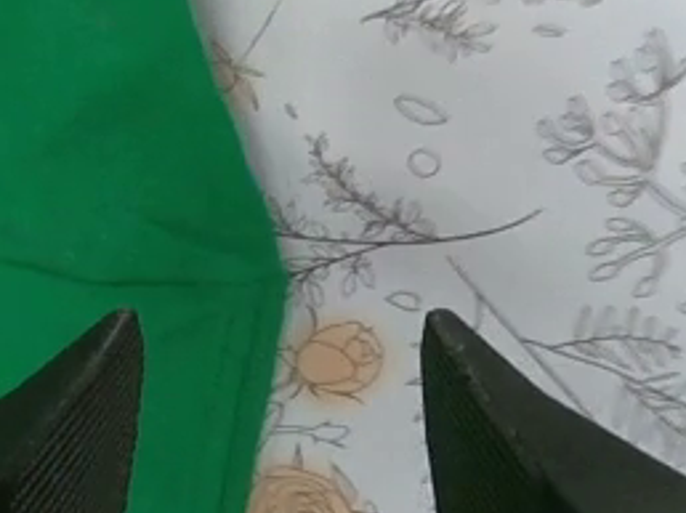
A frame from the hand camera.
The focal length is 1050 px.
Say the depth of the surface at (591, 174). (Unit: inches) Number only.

8.8

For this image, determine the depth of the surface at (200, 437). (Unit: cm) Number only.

23.3

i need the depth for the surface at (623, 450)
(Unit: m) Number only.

0.097

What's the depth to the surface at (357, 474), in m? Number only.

0.238

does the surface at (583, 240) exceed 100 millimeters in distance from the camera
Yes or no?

yes

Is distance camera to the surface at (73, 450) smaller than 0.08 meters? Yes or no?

no

